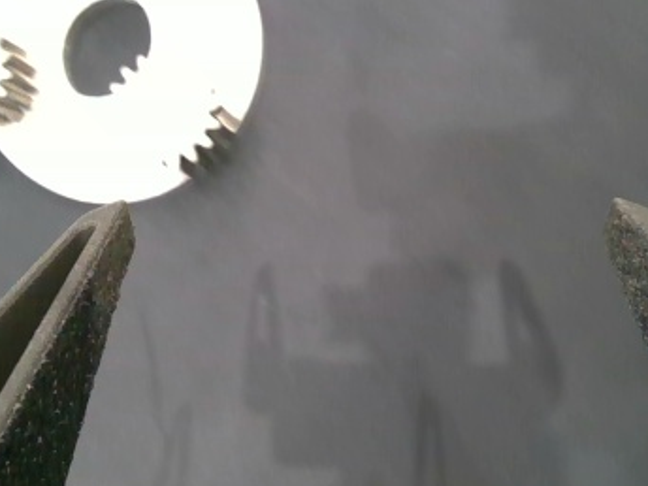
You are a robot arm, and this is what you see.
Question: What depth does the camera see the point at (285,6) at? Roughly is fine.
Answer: ~27cm

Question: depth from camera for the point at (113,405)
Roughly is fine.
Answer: ~28cm

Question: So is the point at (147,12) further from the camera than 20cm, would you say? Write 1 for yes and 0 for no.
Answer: 1

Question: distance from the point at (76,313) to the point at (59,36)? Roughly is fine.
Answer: ~23cm

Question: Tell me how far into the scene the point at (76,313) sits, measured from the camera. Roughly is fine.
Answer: ~10cm

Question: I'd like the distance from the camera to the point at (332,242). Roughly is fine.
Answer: ~27cm

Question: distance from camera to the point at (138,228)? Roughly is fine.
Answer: ~28cm

